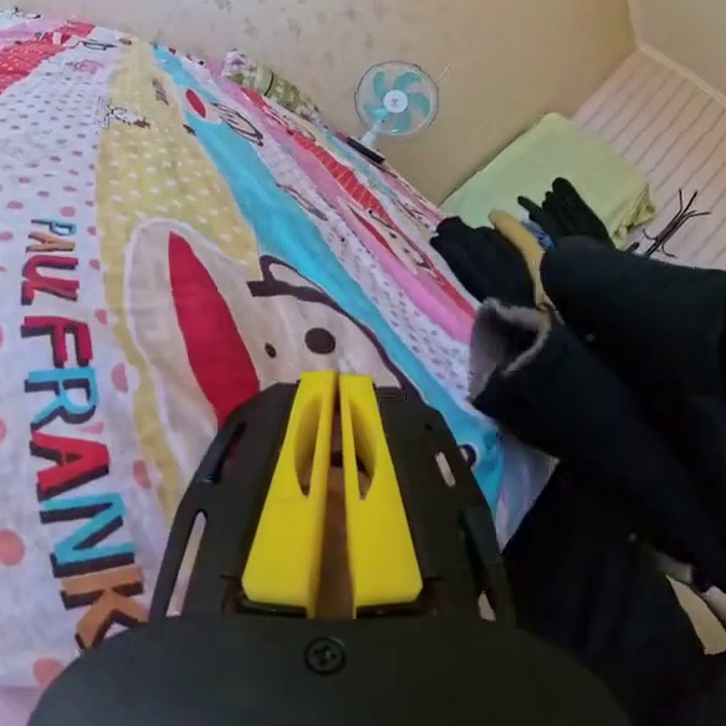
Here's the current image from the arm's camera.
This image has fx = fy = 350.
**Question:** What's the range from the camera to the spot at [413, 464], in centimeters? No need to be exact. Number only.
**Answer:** 9

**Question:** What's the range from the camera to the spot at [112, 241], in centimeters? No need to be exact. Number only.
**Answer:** 14

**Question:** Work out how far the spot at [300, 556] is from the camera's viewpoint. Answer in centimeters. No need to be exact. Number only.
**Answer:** 6

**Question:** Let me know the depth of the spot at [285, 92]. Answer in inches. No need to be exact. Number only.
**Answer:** 43

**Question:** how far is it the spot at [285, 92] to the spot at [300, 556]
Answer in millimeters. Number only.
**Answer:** 1526

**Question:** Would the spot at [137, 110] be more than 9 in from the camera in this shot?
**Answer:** yes

